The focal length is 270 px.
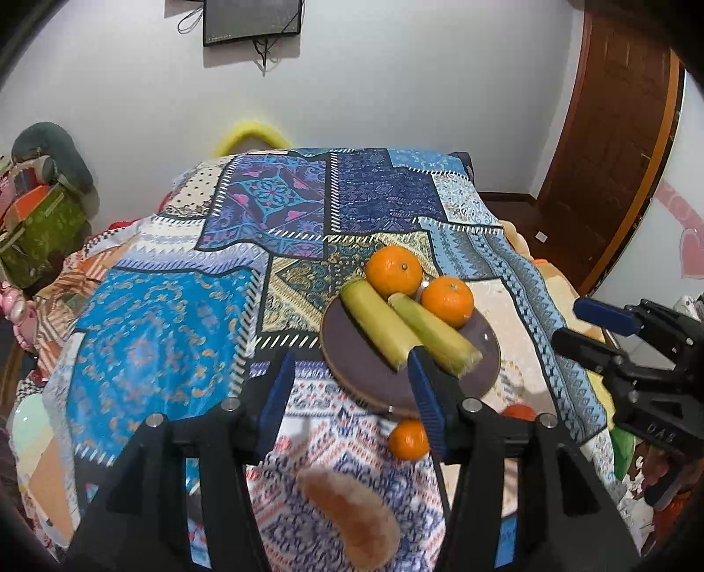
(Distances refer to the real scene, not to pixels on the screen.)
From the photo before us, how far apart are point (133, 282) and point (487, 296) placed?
0.475 m

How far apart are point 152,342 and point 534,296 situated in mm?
494

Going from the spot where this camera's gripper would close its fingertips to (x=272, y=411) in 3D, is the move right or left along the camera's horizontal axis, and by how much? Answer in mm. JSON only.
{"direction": "left", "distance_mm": 26}

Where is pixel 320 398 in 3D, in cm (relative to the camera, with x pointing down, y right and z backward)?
(10.4, -2.9, -22.7)

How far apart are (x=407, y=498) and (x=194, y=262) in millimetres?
358

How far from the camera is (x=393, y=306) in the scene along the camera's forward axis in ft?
0.926

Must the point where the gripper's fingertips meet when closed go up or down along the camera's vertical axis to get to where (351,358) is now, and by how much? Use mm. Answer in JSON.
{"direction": "down", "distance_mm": 35}

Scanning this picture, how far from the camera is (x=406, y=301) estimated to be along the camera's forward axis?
0.283m

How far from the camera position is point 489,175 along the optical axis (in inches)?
63.39

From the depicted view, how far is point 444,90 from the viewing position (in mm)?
1094

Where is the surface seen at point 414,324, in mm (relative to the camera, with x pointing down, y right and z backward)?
(41, 61, -263)

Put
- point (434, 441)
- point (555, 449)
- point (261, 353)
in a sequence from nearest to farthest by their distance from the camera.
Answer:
point (555, 449), point (434, 441), point (261, 353)

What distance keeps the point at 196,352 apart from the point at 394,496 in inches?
9.13

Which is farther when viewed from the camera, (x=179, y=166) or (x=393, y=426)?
(x=179, y=166)

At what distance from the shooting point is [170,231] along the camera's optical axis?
13.69 inches

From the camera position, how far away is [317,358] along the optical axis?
0.255 m

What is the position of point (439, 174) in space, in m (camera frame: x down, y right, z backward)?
(-0.232, 0.185, -0.521)

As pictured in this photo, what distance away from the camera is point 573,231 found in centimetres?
145.2

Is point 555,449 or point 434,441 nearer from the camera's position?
point 555,449

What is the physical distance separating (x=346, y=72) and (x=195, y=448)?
52.20 inches

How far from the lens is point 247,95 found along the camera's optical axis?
0.895 m

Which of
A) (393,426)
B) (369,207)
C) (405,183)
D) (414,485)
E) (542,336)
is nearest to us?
(414,485)

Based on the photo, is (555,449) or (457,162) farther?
(457,162)

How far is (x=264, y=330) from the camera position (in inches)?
10.87

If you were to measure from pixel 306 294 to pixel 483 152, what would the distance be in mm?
1679

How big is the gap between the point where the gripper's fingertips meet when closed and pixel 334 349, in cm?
11.9

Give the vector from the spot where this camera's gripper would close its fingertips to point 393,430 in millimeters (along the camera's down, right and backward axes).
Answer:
(87, 34, -70)
